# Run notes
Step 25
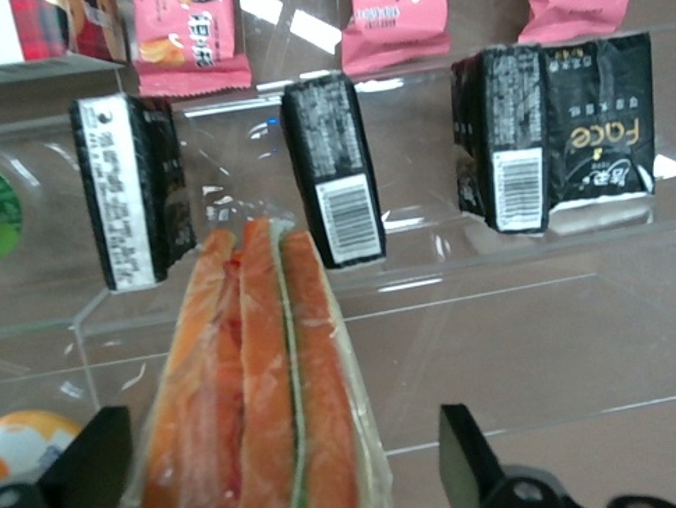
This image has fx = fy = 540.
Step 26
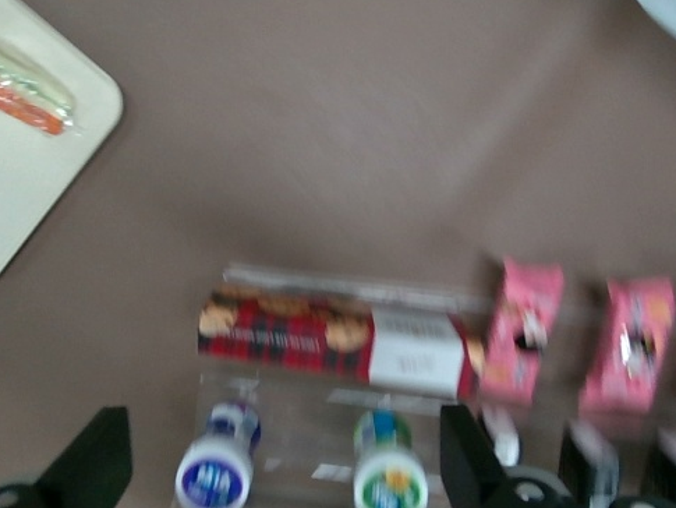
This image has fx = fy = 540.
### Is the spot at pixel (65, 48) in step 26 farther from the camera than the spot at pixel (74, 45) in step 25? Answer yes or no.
Yes.

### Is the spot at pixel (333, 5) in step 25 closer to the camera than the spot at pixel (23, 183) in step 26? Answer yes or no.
Yes.

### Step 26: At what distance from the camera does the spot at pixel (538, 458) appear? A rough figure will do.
55 cm.

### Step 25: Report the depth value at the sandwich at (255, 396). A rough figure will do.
14 cm.

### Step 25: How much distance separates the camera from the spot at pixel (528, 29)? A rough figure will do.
28 cm.

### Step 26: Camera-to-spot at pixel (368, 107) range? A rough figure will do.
53 cm.

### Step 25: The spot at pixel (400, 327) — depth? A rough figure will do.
37 cm.

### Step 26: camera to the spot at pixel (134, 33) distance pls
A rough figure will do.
51 cm.

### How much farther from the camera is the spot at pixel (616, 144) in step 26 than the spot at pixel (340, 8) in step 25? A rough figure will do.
22 cm.

